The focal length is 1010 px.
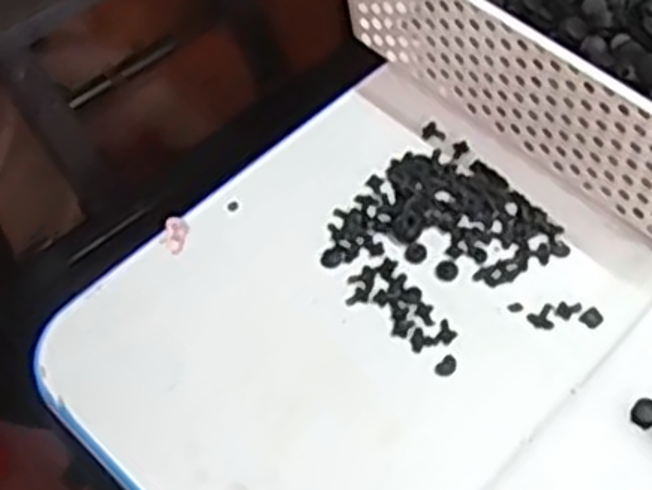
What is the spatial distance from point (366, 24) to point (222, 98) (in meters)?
0.19

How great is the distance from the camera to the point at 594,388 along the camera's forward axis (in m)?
0.52

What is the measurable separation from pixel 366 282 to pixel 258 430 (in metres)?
0.10

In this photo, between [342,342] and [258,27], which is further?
[258,27]

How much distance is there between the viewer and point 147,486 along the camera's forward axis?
51.5cm

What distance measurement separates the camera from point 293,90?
82.4 cm

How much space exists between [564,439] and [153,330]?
8.93 inches

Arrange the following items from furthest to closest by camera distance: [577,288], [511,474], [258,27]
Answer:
[258,27] → [577,288] → [511,474]

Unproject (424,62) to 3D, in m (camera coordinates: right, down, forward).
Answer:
(0.062, -0.115, 0.626)

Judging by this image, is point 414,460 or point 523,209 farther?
point 523,209

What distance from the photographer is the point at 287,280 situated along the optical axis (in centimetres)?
57.4

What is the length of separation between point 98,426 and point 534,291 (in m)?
0.24

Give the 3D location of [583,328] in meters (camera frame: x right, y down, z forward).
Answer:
(0.140, 0.046, 0.546)

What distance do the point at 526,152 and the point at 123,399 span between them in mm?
274

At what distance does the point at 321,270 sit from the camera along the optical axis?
0.58 meters

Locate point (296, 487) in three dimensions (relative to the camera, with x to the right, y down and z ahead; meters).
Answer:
(-0.014, 0.119, 0.509)

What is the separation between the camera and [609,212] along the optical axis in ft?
1.93

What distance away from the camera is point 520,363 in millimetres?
537

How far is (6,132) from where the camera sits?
3.140ft

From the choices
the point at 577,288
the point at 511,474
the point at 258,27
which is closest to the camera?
the point at 511,474

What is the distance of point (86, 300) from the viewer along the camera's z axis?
574 millimetres

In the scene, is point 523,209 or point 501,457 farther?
point 523,209

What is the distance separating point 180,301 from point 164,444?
8.3 centimetres
